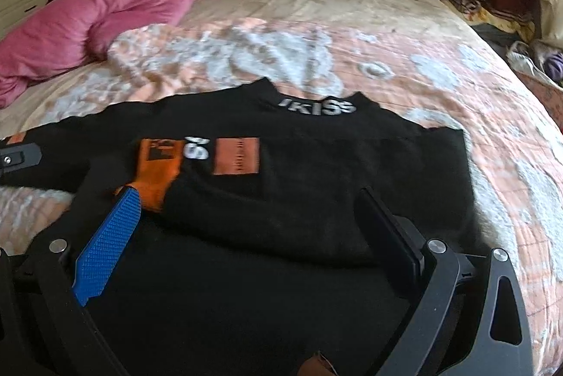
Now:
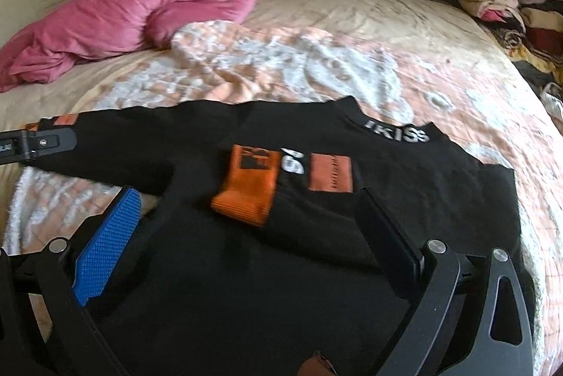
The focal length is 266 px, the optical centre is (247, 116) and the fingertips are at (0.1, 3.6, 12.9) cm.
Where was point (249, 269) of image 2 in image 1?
[149, 255]
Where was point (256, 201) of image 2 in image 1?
[156, 189]
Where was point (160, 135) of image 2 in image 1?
[87, 140]
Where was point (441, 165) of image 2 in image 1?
[368, 135]
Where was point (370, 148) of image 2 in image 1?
[284, 127]
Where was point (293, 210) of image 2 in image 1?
[190, 194]
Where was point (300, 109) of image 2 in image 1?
[213, 97]
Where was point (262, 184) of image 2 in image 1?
[165, 173]
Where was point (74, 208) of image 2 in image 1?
[20, 213]
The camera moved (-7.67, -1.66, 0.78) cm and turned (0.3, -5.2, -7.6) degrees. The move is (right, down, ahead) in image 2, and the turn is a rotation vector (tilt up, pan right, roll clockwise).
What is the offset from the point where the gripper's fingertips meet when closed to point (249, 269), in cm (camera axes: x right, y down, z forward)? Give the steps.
In image 1: (149, 255)
Lens distortion: too large to triangulate
Estimated depth ≈ 17.7 cm
Right of the camera ≈ 0.2 cm
Down from the camera ≈ 11.6 cm
From the fingertips = (right, down, depth) − fingertips = (0.2, 11.6, 17.7) − (0.1, 3.6, 12.9) = (0.1, 8.0, 4.8) cm
Would closing now pinch that exact spot? no
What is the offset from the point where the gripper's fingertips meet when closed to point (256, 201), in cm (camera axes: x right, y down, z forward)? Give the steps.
In image 1: (156, 189)
Lens distortion: too large to triangulate
Estimated depth ≈ 21.6 cm
Right of the camera ≈ 0.8 cm
Down from the camera ≈ 7.1 cm
From the fingertips = (right, down, depth) − fingertips = (0.8, 7.1, 21.6) − (0.1, 3.6, 12.9) = (0.7, 3.5, 8.7) cm
Would closing now pinch that exact spot? no
